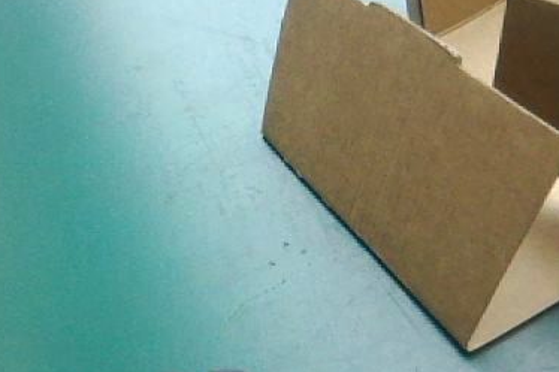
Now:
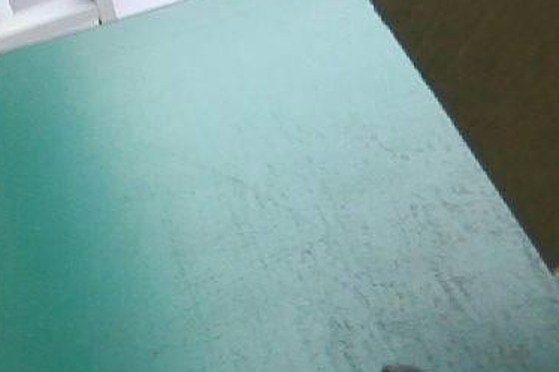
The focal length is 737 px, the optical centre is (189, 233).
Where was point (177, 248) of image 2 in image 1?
[189, 104]
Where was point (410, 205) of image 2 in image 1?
hidden
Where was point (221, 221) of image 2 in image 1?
[232, 76]
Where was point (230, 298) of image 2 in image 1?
[244, 140]
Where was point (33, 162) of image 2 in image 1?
[44, 46]
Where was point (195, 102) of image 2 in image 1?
out of view
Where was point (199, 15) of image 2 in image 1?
out of view
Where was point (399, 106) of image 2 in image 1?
out of view
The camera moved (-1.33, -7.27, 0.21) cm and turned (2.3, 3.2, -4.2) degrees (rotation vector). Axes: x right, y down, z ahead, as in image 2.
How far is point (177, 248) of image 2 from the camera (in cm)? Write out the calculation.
In image 1: (189, 104)
Lens distortion: small
Corrected for the turn = (189, 104) rotated by (-2.3, -3.2, 4.2) degrees = (156, 133)
Disparity in y = 133 - 248 = -115 px
Pixels from centre = 133 - 233 = -100 px
Depth = (focal length * move down - pixels from centre * move ahead) / disparity = (737 * (-7.27) - (-100) * 0.21) / (-115) = (-5357.99 - (-21)) / (-115) = -5336.99 / (-115) = 46.4 cm
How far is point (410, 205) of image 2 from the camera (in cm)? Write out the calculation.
In image 1: hidden, so can't triangulate
Depth: about 45.6 cm
